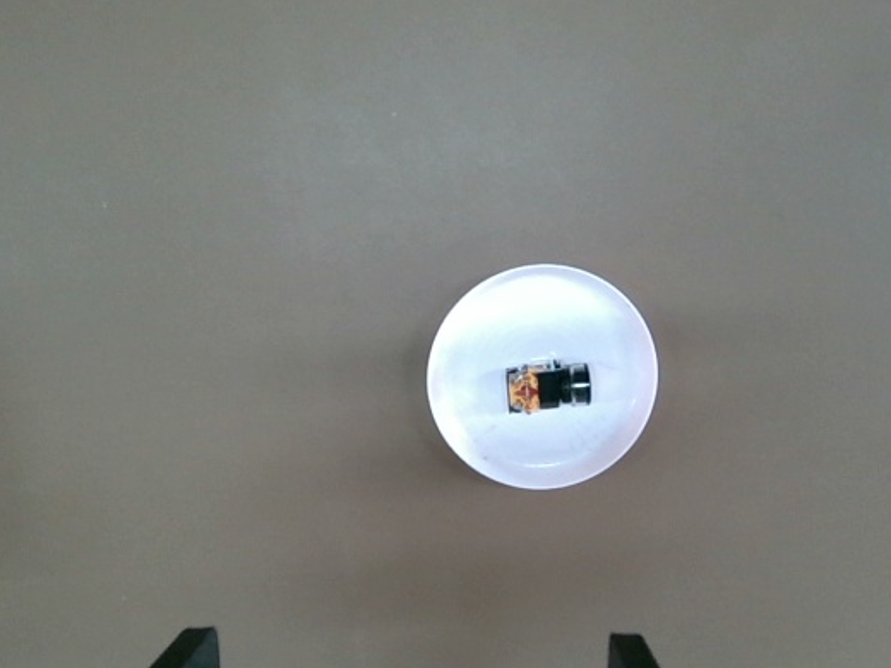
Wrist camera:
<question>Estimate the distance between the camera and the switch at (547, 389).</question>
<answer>around 20.6 inches</answer>
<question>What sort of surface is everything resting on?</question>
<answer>A plain grey-brown surface</answer>
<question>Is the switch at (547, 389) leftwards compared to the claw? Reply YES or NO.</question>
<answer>NO</answer>
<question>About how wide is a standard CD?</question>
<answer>A standard CD is 12 centimetres across.</answer>
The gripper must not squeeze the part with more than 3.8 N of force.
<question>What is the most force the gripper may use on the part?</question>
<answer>3.8 N</answer>
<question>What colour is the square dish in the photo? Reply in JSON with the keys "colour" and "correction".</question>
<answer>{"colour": "white", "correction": "The dish is round, not square."}</answer>
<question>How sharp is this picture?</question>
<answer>It is slightly soft, with little fine detail visible on the small object.</answer>
